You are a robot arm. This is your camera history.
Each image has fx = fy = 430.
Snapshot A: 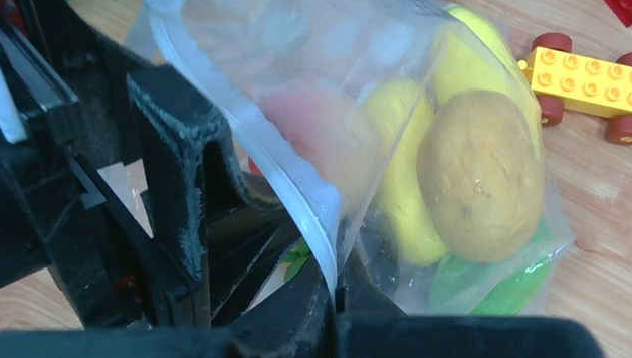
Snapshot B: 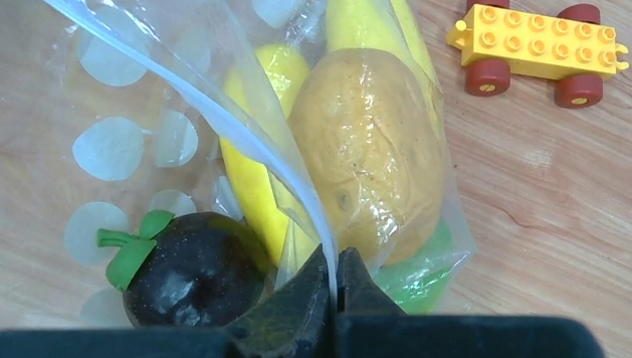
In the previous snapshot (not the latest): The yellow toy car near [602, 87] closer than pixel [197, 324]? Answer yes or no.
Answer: no
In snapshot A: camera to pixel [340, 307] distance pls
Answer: about 9.1cm
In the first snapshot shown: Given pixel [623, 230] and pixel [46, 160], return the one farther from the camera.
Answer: pixel [623, 230]
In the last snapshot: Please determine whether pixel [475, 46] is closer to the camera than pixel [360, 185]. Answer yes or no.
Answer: no
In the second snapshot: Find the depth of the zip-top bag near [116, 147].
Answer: about 25.2cm
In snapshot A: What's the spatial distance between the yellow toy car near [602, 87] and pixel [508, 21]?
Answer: about 8.6cm
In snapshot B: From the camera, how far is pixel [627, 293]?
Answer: about 25.6cm
